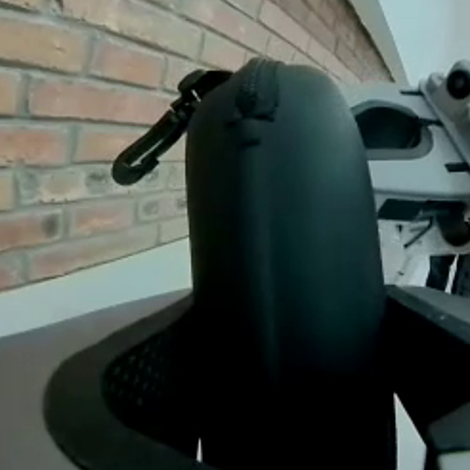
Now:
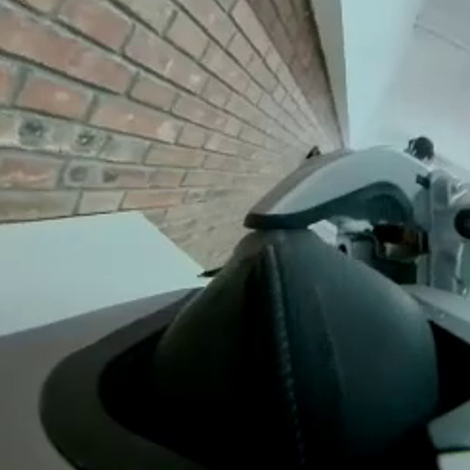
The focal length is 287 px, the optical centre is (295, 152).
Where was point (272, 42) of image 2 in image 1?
[310, 35]
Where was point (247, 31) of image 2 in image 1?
[281, 31]
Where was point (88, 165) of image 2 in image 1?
[159, 197]
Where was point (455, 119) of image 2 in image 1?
out of view
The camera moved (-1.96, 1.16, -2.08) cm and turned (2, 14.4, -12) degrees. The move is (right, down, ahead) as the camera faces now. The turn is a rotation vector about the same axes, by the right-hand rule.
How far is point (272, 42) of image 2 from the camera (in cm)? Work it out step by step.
In image 1: (310, 35)
Lens distortion: too large to triangulate
Depth ~ 78.2 cm
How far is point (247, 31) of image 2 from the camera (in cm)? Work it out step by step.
In image 1: (281, 31)
Lens distortion: too large to triangulate
Depth ~ 64.7 cm
